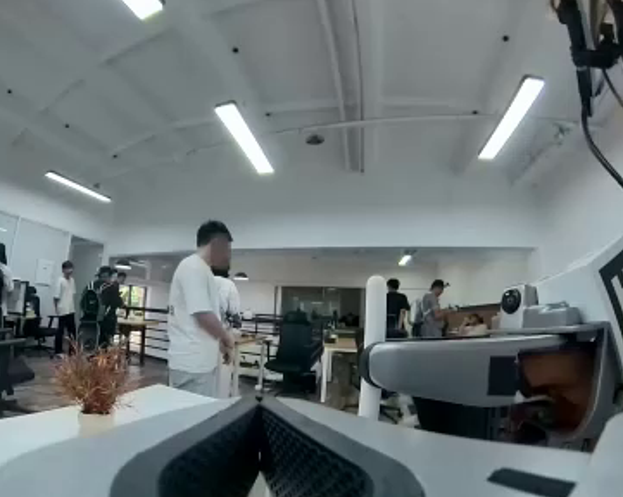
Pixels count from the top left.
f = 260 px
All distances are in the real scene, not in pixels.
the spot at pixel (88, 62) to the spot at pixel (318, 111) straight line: 2.94 m.
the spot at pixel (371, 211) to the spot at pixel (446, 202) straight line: 1.19 m.
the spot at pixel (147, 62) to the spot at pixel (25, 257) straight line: 3.91 m.
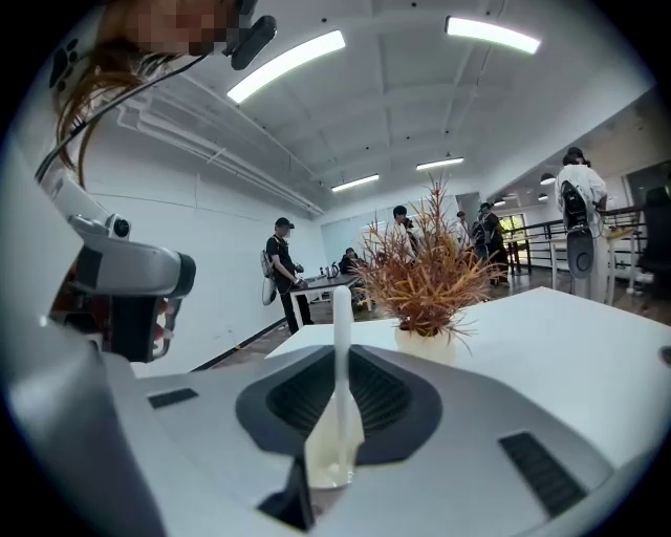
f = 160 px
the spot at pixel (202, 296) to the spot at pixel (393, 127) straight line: 4.87 m.
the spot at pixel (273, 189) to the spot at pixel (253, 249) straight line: 1.32 m.
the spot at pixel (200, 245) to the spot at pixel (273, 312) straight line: 1.77 m.
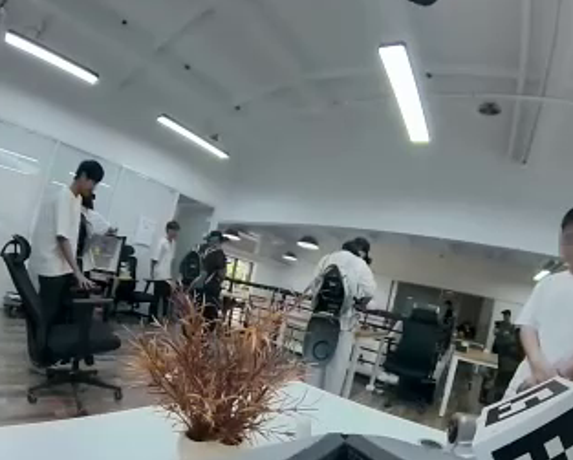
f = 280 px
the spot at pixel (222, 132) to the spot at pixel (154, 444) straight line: 5.74 m.
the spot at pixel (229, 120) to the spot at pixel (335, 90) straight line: 2.10 m.
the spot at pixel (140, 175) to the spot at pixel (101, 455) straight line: 5.11 m.
